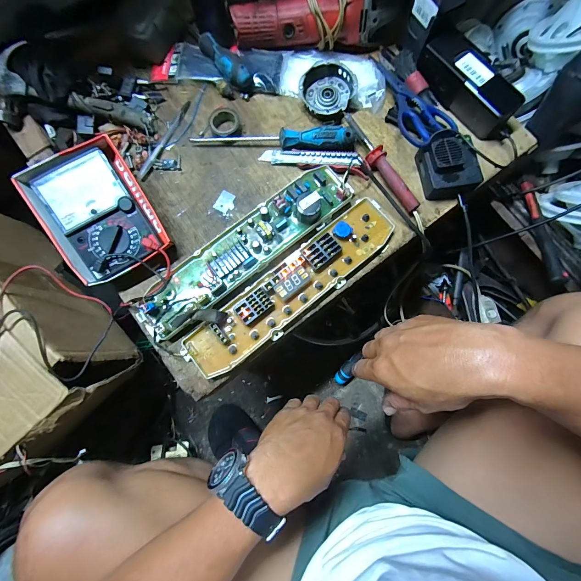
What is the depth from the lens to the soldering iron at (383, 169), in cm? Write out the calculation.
Edges: (348, 113), (412, 212)
Real size across the line of sight ≈ 17.8 cm
Size in pixels = sqrt((412 - 348)^2 + (212 - 113)^2) = 118 px
Focal length ≈ 310 px
Depth = focal length * real size / size in pixels = 310 * 17.8 / 118 = 46.8 cm
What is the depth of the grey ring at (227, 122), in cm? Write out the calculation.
Edges: (208, 122), (240, 122)
Real size across the line of sight ≈ 5.0 cm
Size in pixels = 240 - 208 = 32 px
Depth = focal length * real size / size in pixels = 310 * 5.0 / 32 = 48.4 cm
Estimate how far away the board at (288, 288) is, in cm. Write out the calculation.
Edges: (196, 367), (386, 215)
Real size across the line of sight ≈ 34.1 cm
Size in pixels = sqrt((386 - 196)^2 + (367 - 215)^2) = 243 px
Depth = focal length * real size / size in pixels = 310 * 34.1 / 243 = 43.5 cm
